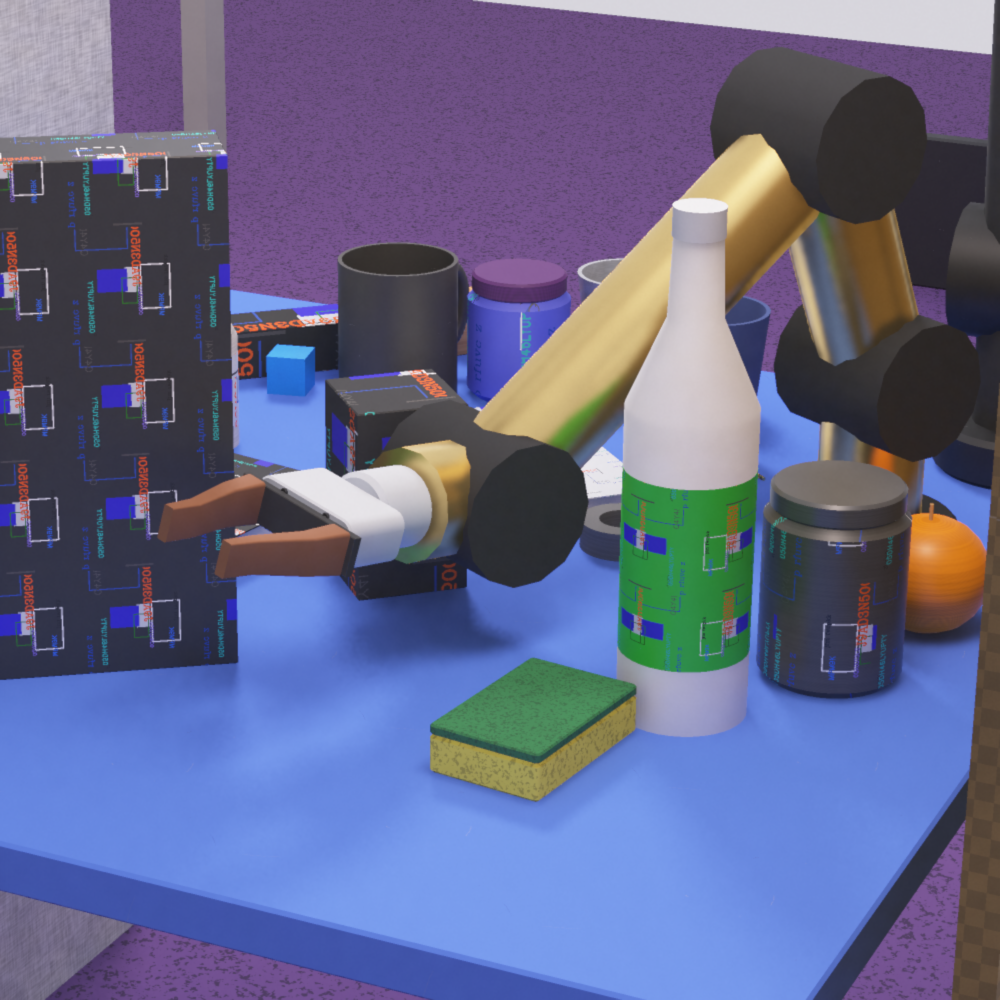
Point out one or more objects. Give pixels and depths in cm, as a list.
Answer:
- jar (511, 318): 214.7 cm
- bottle (689, 501): 159.4 cm

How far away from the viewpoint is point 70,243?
1620mm

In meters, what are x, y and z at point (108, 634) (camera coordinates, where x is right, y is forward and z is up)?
(-0.231, 1.709, -0.079)

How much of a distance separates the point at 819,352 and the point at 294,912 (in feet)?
1.857

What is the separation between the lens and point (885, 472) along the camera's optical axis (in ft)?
5.593

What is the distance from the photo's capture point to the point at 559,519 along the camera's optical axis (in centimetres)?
173.2

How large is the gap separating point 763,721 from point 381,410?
1.029ft

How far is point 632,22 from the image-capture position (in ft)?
21.729

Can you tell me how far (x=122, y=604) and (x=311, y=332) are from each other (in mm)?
567

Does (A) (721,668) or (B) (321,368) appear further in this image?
(B) (321,368)

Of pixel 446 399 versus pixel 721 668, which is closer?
pixel 721 668

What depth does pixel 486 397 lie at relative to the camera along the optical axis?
2.177 m

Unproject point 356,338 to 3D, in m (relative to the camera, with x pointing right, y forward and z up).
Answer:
(-0.107, 2.150, 0.120)

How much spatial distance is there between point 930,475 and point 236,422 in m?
0.496

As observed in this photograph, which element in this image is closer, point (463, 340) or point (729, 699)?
point (729, 699)

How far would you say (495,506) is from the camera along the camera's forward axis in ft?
5.575

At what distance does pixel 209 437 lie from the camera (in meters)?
1.678

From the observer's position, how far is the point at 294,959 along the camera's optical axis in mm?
1457
